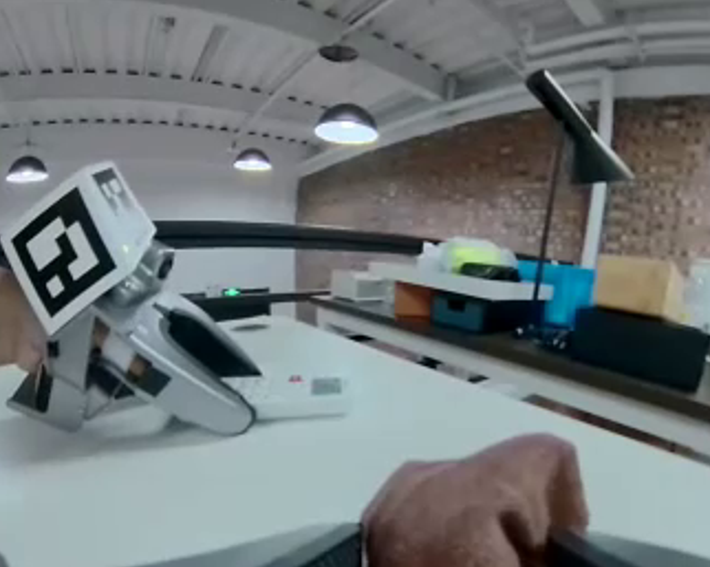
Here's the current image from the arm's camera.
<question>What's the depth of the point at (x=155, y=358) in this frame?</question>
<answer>Around 194 mm</answer>
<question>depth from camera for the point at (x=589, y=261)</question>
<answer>Around 2136 mm</answer>
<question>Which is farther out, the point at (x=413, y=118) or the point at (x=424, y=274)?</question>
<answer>The point at (x=413, y=118)</answer>
